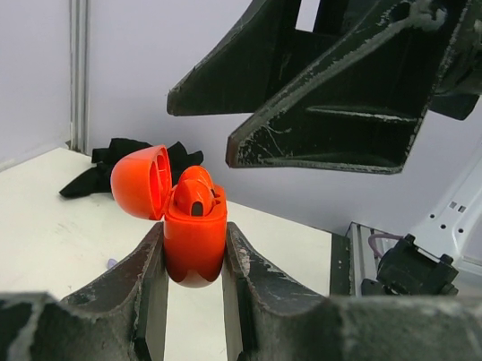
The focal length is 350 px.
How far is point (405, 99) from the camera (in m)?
0.15
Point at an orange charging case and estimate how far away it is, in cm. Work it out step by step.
Pixel: (192, 207)
Edges: (138, 150), (220, 266)
Size in pixels = √((220 − 138)² + (266 − 150)²) = 142 px
True size ≈ 4.7 cm
Depth = focal length × true size ÷ size in pixels = 350 × 4.7 ÷ 142 = 11.6 cm
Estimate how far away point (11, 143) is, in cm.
76.4
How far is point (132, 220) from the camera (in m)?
0.67
